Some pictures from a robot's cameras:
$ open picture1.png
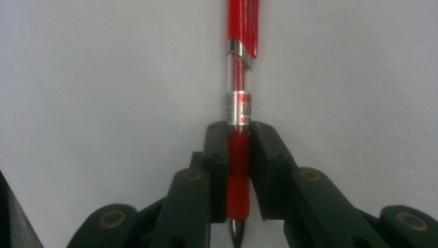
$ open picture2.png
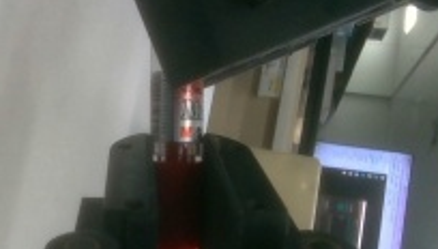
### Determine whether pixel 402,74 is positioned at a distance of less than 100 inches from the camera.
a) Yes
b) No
b

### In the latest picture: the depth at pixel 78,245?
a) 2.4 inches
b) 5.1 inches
a

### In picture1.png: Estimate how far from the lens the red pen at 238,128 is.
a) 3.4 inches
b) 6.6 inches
a

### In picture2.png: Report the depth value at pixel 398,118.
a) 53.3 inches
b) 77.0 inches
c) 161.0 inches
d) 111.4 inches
c

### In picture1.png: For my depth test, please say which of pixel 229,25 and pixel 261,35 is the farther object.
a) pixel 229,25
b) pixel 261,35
b

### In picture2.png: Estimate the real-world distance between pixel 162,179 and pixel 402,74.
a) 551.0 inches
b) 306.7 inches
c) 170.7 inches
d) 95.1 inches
c

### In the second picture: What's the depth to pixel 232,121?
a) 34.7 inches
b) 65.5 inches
b

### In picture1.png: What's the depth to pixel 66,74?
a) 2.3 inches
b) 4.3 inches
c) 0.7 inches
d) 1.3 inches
b

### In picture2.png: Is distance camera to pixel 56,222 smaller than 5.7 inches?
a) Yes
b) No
b

